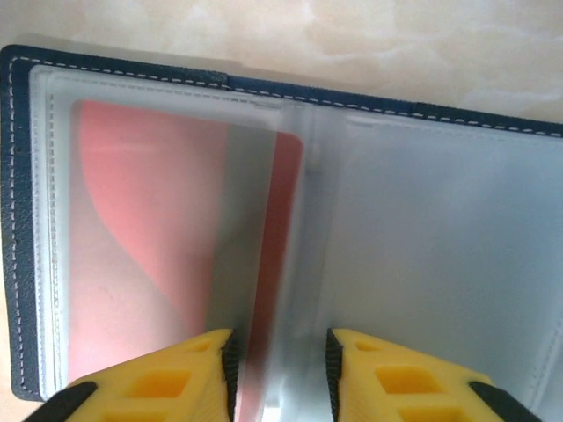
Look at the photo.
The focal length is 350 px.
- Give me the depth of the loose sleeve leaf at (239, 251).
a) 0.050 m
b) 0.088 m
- b)
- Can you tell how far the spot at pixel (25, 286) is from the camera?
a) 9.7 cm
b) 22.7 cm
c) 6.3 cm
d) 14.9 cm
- a)
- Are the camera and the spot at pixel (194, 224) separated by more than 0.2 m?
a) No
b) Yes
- a)
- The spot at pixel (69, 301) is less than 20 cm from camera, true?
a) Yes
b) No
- a)
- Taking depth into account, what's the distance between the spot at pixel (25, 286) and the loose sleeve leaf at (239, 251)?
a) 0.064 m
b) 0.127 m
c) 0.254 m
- a)
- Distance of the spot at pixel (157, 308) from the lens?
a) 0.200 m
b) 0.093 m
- b)
